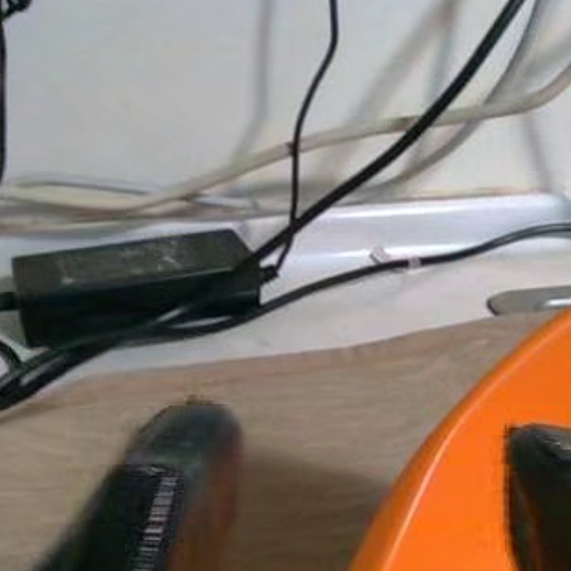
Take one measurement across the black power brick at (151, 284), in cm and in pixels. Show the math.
Real span: about 13.6 cm
Edges: (15, 304), (261, 269)
Apparent span = sqrt((261 - 15)^2 + (304 - 269)^2) = 248 px
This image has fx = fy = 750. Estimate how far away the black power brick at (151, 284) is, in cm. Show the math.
Depth = focal length * real span / apparent span = 750 * 13.6 / 248 = 41.1 cm
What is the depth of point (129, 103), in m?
0.419
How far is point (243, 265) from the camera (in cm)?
42.7
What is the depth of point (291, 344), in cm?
41.6
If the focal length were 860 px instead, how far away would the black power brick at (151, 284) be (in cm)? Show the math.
Depth = focal length * real span / apparent span = 860 * 13.6 / 248 = 47.2 cm
